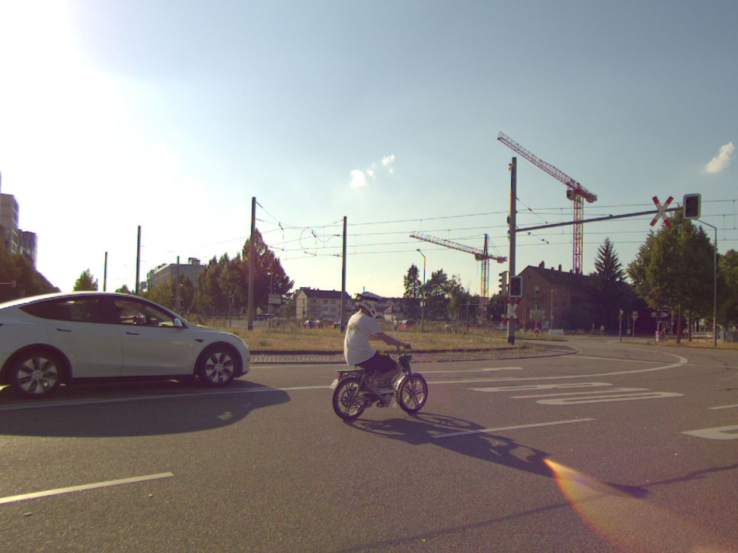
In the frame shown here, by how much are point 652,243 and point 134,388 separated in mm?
51932

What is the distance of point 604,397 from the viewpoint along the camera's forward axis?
10305mm

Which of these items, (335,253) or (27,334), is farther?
(335,253)

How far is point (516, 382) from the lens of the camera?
1225 cm

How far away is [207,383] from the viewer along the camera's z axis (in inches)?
418

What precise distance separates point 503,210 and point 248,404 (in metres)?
21.6

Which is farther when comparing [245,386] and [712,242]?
[712,242]

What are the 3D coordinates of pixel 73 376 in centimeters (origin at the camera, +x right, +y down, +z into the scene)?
(-462, 150, 886)

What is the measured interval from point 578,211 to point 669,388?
15.6 meters

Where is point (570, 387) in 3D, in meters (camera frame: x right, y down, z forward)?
(4.08, 2.16, 11.60)

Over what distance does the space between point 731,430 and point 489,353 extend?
1197 centimetres

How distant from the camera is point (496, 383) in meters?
11.7

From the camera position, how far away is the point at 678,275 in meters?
50.3

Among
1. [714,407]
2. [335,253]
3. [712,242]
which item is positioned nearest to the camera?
[714,407]

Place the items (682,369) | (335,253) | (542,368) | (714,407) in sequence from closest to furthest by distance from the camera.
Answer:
(714,407) → (542,368) → (682,369) → (335,253)

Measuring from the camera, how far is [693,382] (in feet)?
43.2

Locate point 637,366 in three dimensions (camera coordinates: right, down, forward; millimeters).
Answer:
(8041, 2591, 17242)

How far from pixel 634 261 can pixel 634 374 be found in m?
43.1

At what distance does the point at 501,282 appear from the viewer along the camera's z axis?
27582mm

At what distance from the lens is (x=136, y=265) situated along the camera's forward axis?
5040cm

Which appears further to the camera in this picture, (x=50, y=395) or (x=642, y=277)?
(x=642, y=277)

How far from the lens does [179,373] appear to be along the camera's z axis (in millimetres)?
9831

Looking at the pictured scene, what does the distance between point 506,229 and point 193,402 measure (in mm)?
21492
